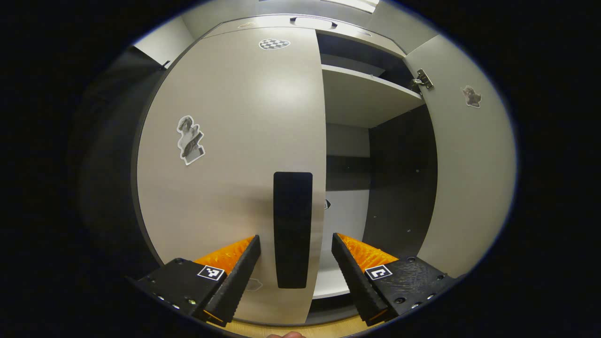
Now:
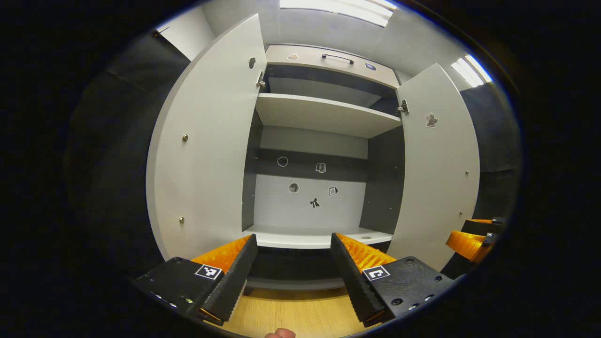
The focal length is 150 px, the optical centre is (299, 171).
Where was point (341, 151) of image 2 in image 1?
[334, 148]
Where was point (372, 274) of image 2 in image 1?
on the gripper
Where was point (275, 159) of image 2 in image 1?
hidden
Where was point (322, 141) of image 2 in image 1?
hidden
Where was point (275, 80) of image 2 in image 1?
hidden
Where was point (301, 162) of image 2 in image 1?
hidden
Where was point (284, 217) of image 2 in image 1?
hidden
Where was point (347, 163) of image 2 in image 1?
[343, 162]
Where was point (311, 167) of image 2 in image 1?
hidden
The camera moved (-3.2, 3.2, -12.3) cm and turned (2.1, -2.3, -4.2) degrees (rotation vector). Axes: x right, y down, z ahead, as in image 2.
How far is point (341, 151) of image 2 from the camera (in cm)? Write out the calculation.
Same point in image 1: (334, 148)
Lens distortion: small
With the camera's turn undone = (334, 148) rotated by (-2.1, 2.3, 4.2) degrees = (342, 156)
Shift in y = 156 − 151 = 5 px, too small to triangulate
Depth ≈ 54.0 cm
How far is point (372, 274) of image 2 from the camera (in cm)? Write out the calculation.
Same point in image 1: it moves with the camera, so can't triangulate
Depth ≈ 6.5 cm
